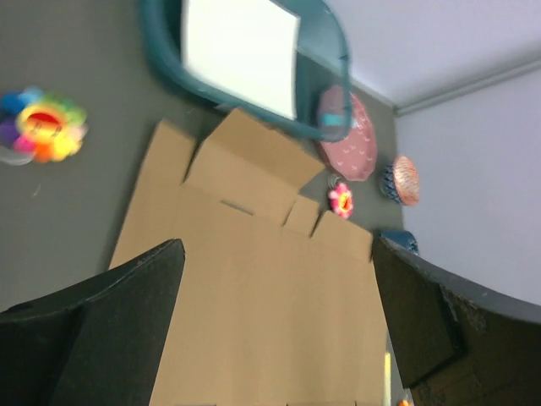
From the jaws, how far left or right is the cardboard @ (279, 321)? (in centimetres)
right: 0.5 centimetres
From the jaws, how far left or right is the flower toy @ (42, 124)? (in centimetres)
left: 22.7 centimetres
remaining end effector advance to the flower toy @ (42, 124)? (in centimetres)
17.7 centimetres
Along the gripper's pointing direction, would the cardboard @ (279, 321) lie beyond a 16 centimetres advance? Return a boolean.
false
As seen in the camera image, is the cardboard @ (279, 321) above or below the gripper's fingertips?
below
